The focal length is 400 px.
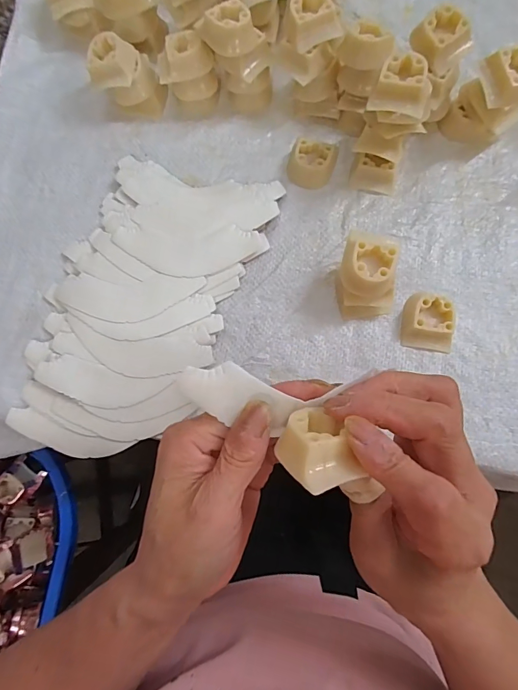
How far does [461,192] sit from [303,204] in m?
0.134

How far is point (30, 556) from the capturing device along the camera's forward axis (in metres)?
0.425

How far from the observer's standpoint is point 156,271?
1.035 feet

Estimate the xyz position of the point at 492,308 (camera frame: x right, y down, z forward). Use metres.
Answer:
(0.186, -0.029, 0.317)

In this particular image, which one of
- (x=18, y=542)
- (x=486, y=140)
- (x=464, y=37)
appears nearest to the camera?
(x=464, y=37)

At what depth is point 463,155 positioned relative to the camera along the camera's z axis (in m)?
0.343

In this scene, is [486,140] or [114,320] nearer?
[114,320]

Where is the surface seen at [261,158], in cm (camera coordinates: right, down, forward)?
(0.2, -16.4, 34.9)

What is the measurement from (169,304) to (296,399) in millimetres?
161

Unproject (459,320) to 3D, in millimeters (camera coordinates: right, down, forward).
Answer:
(159, -20, 315)

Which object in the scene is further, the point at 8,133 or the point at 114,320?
the point at 8,133

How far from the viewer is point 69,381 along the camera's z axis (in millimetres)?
297

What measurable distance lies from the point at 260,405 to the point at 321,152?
0.251 metres

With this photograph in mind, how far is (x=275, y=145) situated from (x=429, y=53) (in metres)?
0.134

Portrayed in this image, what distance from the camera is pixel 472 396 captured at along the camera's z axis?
0.986 ft

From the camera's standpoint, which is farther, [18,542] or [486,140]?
[18,542]

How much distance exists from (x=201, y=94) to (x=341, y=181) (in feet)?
0.474

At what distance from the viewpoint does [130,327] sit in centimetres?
30.3

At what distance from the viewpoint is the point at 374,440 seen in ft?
0.514

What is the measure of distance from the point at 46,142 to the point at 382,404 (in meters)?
0.368

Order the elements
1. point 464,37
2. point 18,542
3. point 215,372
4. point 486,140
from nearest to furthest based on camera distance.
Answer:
point 215,372
point 464,37
point 486,140
point 18,542

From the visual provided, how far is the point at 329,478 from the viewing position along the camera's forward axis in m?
0.156

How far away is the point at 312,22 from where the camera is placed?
0.301 meters
